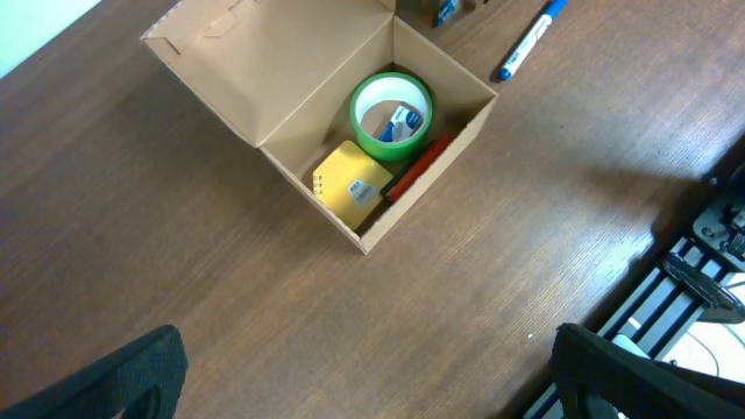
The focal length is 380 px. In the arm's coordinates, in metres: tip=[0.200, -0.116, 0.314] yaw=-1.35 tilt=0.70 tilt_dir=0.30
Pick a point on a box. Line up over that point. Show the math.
Box: pixel (272, 58)
Where the gripper would land: (391, 311)
Error right in the image ≈ -0.114 m
Error up in the image ≈ 0.243 m
Image right, in the arm's axes = (cos(yaw), sin(yaw)) = (cos(-1.35), sin(-1.35)) = (0.219, -0.976)
Image up, in the arm's axes = (-sin(yaw), cos(yaw)) = (0.976, 0.219)
Move = error right × image right + error up × image up = -0.114 × (0.219, -0.976) + 0.243 × (0.976, 0.219) = (0.212, 0.164) m
Target = tip + move = (0.200, -0.116) + (0.212, 0.164) = (0.412, 0.048) m
Length of the move = √(0.212² + 0.164²) = 0.268 m
Lined up before the move (within 0.02 m)? 0.268 ≥ 0.02, so no
